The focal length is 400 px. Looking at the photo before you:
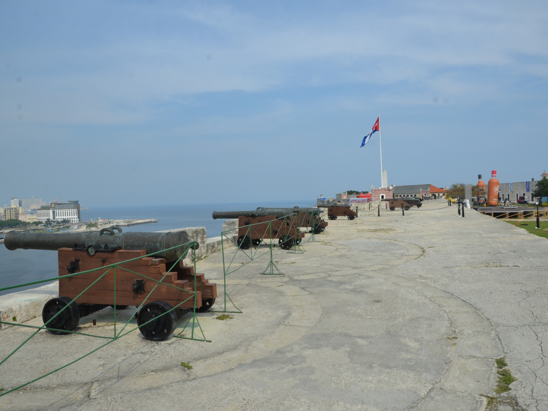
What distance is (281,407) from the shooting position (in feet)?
8.70

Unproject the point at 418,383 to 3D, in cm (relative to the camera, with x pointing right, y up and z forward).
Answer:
(108, -133, 296)

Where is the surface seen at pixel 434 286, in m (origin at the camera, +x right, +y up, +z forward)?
(2.46, -1.25, 6.08)

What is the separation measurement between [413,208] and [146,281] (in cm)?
3567

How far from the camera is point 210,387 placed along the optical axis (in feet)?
9.74

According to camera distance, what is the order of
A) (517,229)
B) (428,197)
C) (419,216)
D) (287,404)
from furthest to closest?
(428,197)
(419,216)
(517,229)
(287,404)

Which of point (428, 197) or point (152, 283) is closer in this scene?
point (152, 283)

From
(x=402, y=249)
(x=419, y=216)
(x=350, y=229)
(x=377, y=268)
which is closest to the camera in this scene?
(x=377, y=268)

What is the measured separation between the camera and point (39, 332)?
435cm

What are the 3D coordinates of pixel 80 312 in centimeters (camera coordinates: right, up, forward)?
(-212, -118, 448)

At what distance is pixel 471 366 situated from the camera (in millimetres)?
3226

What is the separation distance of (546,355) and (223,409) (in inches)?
109

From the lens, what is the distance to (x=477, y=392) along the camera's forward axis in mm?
2806

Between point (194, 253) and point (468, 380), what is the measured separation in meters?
2.80

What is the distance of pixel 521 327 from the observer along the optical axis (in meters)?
4.09

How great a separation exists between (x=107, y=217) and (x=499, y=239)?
142ft

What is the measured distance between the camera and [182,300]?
13.8 feet

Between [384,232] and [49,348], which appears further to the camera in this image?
[384,232]

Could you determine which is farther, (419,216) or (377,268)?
(419,216)

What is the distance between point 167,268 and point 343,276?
11.1 feet

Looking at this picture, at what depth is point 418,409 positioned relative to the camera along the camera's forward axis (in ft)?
8.53

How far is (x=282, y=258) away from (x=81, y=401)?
6550 mm

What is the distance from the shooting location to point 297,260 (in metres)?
8.87
